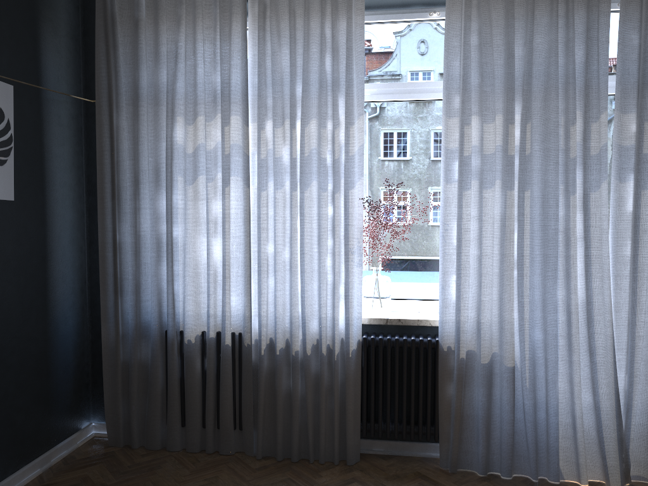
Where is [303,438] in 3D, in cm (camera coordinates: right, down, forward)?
(-12, 110, 331)

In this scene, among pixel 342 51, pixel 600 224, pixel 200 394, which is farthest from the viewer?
pixel 200 394

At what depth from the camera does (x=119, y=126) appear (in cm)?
339

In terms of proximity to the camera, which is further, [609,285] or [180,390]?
[180,390]

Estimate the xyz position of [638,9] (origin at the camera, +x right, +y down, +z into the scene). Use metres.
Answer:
(1.62, -1.25, 2.90)

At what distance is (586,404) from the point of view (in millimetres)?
3040

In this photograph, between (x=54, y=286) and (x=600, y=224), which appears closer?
(x=600, y=224)

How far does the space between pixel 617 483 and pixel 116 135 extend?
343cm

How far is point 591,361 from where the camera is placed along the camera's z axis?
117 inches

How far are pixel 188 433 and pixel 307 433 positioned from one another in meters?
0.74

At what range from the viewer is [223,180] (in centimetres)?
325

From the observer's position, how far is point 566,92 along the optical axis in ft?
9.65

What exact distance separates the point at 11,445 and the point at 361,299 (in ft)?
6.64

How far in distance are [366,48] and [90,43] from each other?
1734 mm

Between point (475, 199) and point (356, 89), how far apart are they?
35.4 inches

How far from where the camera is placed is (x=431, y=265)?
3517 mm

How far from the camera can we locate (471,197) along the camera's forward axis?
10.0ft

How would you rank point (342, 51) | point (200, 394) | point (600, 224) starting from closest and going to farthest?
point (600, 224) → point (342, 51) → point (200, 394)

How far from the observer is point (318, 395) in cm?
328

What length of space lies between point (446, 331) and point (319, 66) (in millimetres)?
1647

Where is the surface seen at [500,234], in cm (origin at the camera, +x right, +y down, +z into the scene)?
(97, -10, 306)

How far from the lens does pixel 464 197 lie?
304 cm

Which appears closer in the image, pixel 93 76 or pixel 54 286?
pixel 54 286
